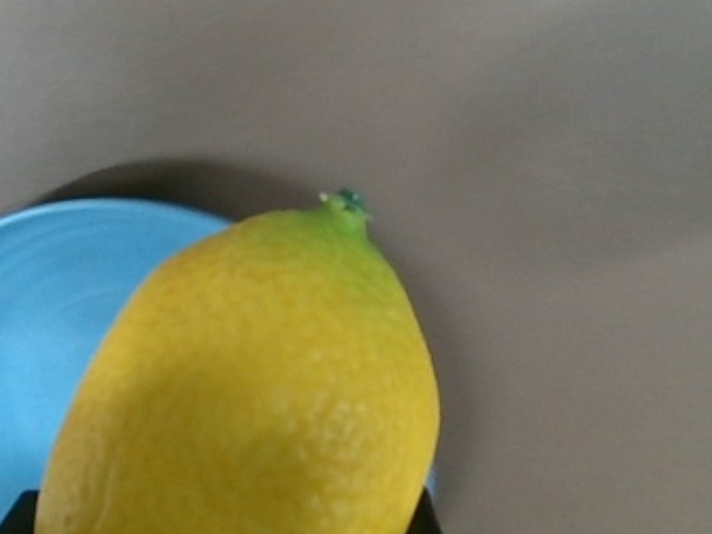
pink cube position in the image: pink cube not visible
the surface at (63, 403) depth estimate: 0.301 m
